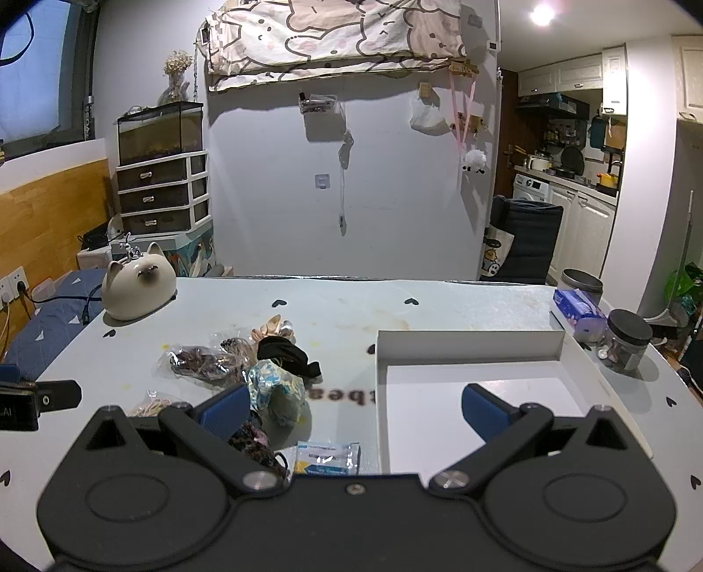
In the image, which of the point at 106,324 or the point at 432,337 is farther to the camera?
the point at 106,324

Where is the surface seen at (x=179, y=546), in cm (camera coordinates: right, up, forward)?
(-2.7, -3.7, 3.4)

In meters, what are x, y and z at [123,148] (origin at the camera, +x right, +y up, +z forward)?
(-0.890, 0.596, 0.891)

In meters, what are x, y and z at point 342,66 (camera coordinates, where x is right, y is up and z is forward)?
(-0.058, 0.846, 0.931)

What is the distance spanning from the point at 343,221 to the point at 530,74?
277.5 centimetres

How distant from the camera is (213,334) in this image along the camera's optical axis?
1.722ft

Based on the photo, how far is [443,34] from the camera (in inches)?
33.02

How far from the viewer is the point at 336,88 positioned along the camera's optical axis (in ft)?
3.285

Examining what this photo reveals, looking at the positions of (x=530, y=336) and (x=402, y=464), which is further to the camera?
(x=530, y=336)

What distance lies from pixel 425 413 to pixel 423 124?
106.7cm

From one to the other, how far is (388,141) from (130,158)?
0.989 metres

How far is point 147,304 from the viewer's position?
1.822 feet

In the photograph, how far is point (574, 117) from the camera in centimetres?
219.5

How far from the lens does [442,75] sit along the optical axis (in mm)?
953

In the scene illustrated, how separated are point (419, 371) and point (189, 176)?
102.0 centimetres

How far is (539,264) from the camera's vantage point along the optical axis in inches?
54.91

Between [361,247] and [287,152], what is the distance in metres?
0.487

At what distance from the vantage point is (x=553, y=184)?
220.5 centimetres

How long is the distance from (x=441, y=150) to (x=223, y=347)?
1.052 meters

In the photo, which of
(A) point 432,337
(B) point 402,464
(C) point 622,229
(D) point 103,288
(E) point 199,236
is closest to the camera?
(B) point 402,464

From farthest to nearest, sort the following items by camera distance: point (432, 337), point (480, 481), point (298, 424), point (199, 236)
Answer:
point (199, 236) > point (432, 337) > point (298, 424) > point (480, 481)

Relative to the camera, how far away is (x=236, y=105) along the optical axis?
3.348 feet

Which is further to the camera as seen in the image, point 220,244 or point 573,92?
point 573,92
